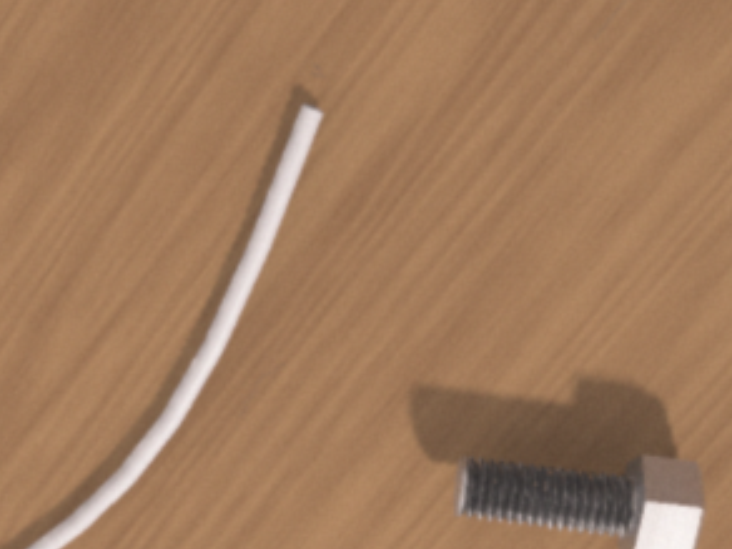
Estimate the camera's range to the bolt at (590, 500). (Unit: m)
Answer:
about 0.204 m
So how far away from us is the spot at (71, 312) in this picture? (Unit: m)
Answer:
about 0.208 m
How far off is the spot at (332, 266) from whoever took this picture? (Unit: m)
Answer:
about 0.207 m
What depth would a depth sensor at the camera report for the spot at (241, 206)? (Unit: m)
Answer:
about 0.204 m
Please compute the straight-line distance between the bolt at (590, 500) and the spot at (71, 312). (Unit: m)
Answer:
about 0.085 m
